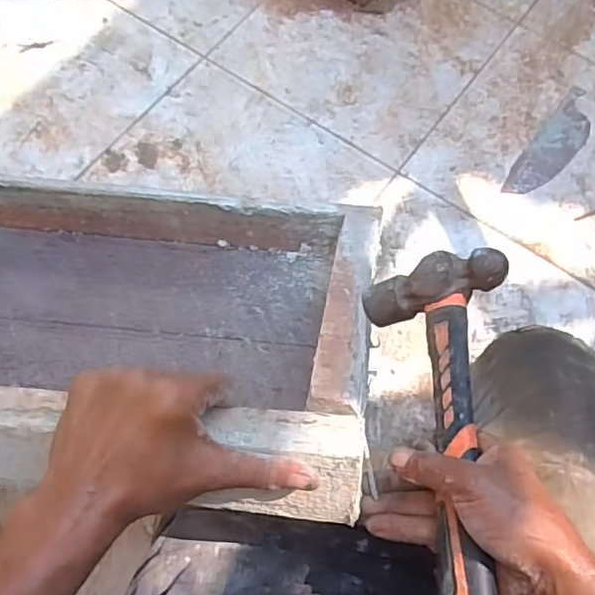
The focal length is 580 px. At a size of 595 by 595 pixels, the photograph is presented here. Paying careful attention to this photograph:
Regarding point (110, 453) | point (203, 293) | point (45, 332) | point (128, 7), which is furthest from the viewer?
point (128, 7)

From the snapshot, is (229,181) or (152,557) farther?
(229,181)

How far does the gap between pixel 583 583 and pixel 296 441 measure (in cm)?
18.0

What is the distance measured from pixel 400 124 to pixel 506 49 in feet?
0.79

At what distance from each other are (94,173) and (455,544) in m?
0.80

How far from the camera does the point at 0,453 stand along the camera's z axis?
15.04 inches

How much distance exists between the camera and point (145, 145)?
966 mm

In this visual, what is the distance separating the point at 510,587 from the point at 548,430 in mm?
177

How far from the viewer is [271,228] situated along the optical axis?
0.69 meters

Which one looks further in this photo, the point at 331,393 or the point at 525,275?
the point at 525,275

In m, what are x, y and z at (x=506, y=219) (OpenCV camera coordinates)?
(0.321, -0.117, 0.895)

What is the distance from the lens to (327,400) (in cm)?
37.9

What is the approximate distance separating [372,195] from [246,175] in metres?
0.20

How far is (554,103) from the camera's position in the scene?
97.9cm

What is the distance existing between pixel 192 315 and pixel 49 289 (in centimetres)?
16.0

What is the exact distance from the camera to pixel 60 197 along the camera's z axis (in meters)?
0.70

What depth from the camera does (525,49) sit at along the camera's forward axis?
3.352 ft

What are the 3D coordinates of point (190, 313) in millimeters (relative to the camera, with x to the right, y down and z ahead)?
(-105, 17, 581)

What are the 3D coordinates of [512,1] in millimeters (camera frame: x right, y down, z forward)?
(380, -517, 1064)

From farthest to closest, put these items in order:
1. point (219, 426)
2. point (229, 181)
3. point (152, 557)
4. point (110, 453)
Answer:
point (229, 181) > point (152, 557) > point (219, 426) > point (110, 453)

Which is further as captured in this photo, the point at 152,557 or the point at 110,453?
the point at 152,557

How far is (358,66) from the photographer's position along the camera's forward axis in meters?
1.02

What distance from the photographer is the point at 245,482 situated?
1.124 feet
